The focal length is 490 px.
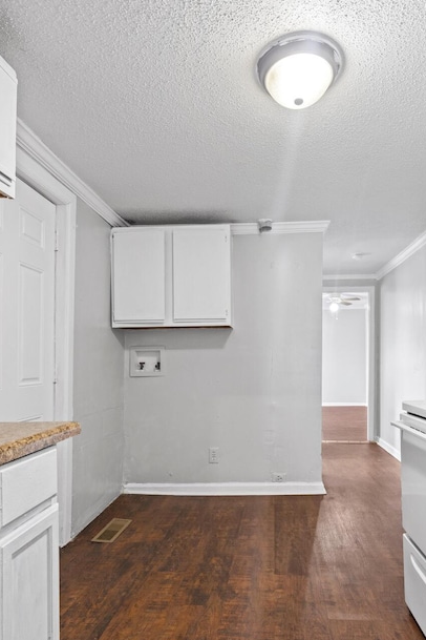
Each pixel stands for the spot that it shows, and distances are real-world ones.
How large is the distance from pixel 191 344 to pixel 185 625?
258cm

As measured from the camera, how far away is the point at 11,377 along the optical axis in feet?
8.59

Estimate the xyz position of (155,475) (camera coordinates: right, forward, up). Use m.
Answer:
(-0.50, 4.33, -1.39)

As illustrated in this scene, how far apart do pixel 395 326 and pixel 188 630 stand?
4.56m

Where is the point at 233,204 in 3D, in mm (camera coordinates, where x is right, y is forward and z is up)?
(170, 3843, 881)

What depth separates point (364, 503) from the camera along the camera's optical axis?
151 inches

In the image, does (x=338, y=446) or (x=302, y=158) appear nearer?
(x=302, y=158)

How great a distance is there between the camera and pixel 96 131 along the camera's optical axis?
269 cm

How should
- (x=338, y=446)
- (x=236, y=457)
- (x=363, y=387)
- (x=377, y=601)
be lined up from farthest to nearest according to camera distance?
(x=363, y=387) > (x=338, y=446) > (x=236, y=457) > (x=377, y=601)

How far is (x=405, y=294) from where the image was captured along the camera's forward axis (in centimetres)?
532

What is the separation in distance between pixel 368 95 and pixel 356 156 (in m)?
0.70

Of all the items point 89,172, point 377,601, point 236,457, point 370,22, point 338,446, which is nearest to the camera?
point 370,22

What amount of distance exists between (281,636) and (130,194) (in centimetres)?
295

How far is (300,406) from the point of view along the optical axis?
425 cm

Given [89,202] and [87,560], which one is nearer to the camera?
[87,560]

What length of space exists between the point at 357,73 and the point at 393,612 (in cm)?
239

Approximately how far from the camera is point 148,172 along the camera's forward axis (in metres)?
3.26

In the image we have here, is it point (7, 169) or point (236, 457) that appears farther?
point (236, 457)

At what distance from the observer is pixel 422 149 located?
9.04ft

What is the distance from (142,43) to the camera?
1.94m

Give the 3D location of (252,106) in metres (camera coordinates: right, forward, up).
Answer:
(0.19, 2.37, 1.00)

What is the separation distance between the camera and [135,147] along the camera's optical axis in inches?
113

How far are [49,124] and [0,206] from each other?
485mm
